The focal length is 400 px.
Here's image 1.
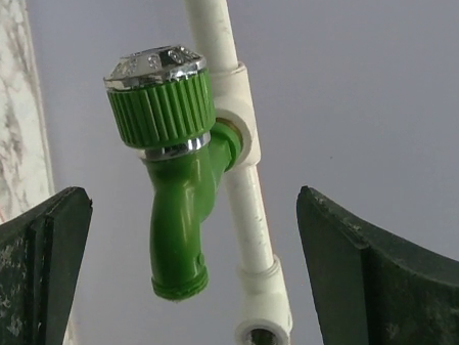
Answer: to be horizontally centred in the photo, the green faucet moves right.
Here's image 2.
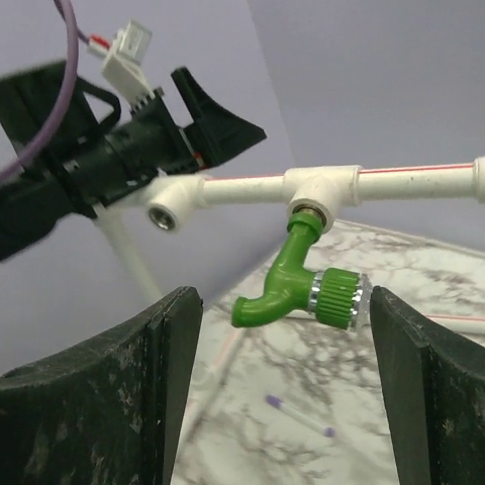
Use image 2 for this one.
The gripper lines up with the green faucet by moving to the right.
